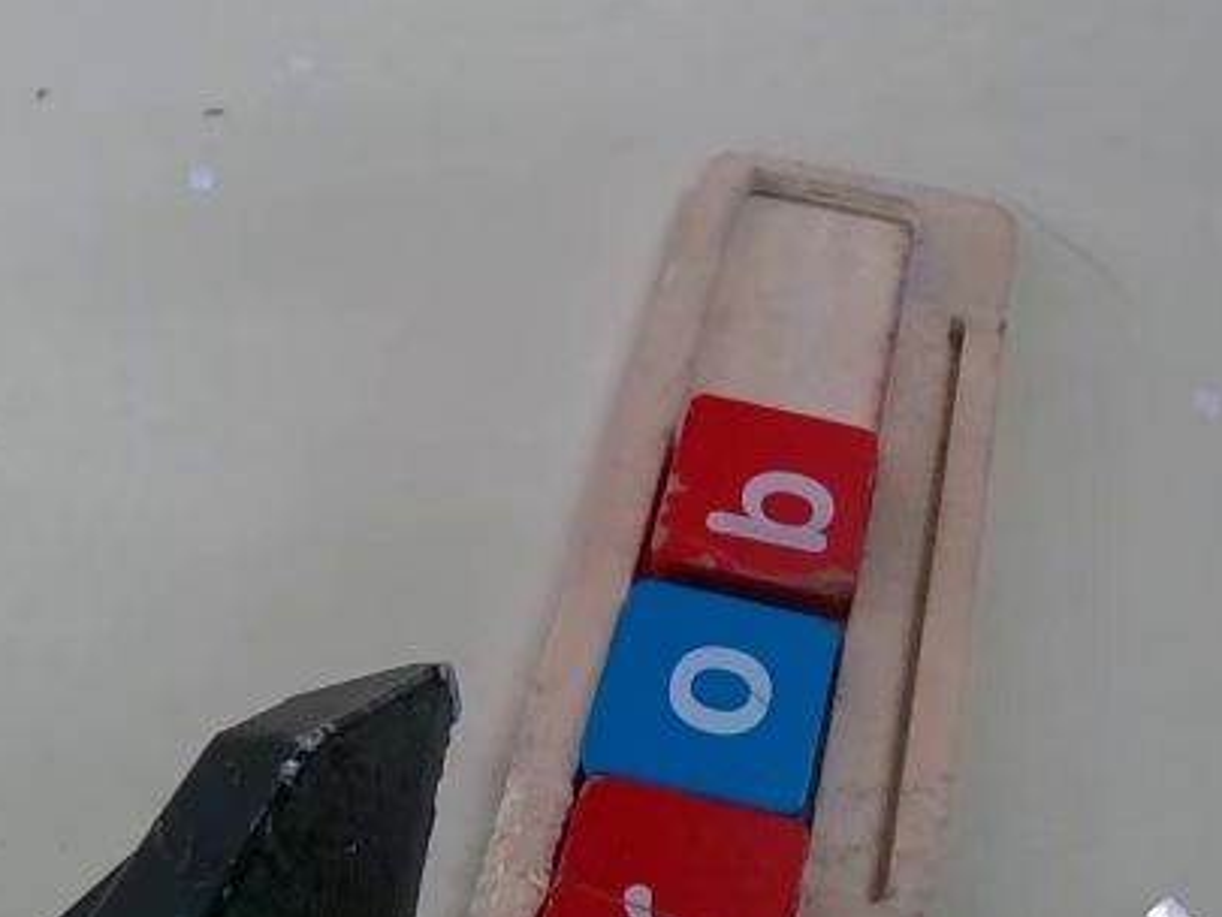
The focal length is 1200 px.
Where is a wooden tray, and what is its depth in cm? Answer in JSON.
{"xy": [825, 294], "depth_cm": 20.8}
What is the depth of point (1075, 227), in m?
0.23
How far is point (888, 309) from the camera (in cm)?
20.7
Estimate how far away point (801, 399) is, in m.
0.20
